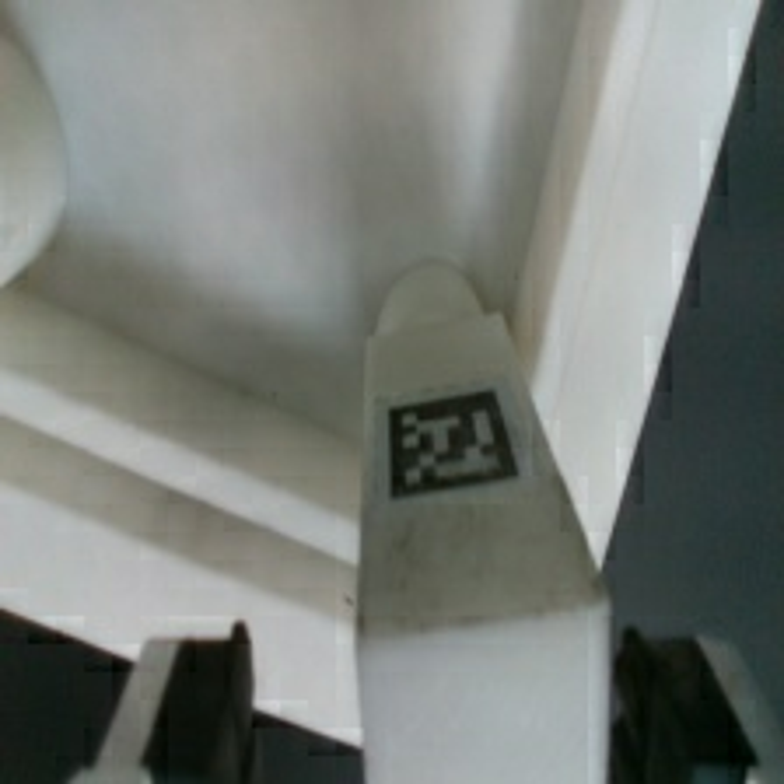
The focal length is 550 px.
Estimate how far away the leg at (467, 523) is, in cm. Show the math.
True size ≈ 2.9 cm
Edge pixels: (362, 523), (579, 523)
Size in the image = 579 - 362 = 217 px
Depth = focal length × true size / size in the image = 550 × 2.9 / 217 = 7.4 cm
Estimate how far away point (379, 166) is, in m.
0.14
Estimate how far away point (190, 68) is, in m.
0.14
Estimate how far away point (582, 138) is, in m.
0.12
